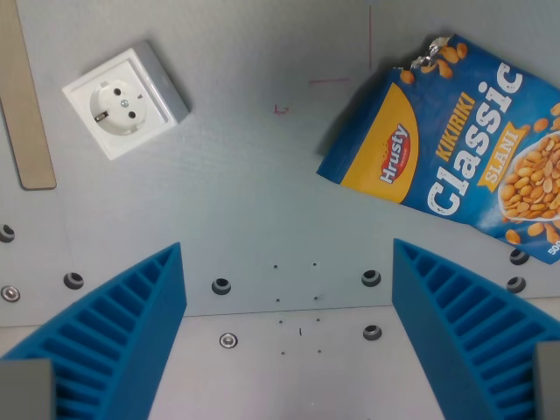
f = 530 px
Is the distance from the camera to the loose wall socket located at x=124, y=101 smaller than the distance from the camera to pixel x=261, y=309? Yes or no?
yes
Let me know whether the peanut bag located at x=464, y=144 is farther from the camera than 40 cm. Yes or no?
yes
